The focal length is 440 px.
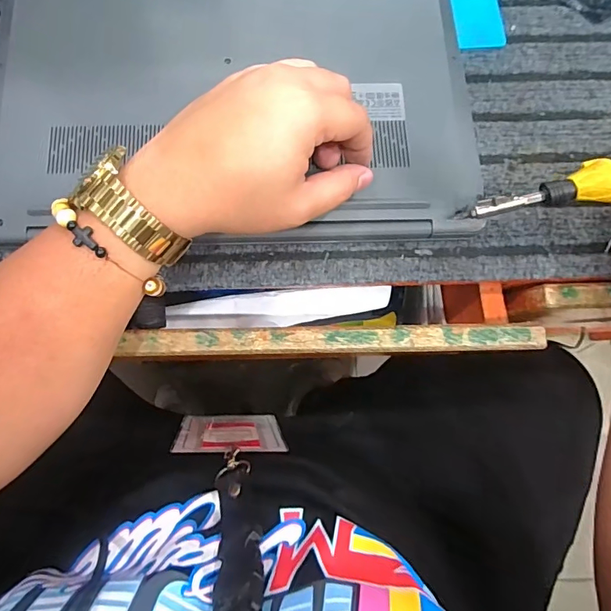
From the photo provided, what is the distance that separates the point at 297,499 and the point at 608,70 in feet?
1.36

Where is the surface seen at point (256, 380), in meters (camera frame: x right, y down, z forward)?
(-0.108, 0.147, 0.933)

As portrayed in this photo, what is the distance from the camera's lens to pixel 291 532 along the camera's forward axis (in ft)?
1.07

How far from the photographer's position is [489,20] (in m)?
0.36

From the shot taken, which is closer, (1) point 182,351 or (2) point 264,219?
(2) point 264,219

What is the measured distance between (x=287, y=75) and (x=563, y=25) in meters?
0.29

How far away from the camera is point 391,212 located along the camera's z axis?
12.26 inches

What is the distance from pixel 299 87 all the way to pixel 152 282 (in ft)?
0.44

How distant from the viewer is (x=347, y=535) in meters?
0.33

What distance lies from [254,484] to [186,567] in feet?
0.23

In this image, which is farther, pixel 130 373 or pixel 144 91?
pixel 130 373

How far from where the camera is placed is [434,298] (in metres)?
0.42

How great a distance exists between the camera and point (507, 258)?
33.9cm

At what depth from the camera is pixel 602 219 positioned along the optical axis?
0.35 m

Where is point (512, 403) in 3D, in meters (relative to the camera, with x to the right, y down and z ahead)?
(0.203, 0.093, 0.503)

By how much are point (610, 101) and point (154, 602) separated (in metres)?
0.47

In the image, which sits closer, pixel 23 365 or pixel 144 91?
pixel 23 365

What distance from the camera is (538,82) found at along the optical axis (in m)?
0.36

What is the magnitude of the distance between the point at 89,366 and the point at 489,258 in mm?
278

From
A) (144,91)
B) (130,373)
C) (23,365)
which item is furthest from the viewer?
(130,373)

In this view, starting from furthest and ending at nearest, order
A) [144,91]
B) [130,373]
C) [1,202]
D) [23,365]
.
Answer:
[130,373]
[144,91]
[1,202]
[23,365]

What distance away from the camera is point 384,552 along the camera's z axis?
0.33m

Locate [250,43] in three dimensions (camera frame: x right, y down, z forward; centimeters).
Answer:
(-4.2, -20.1, 31.1)
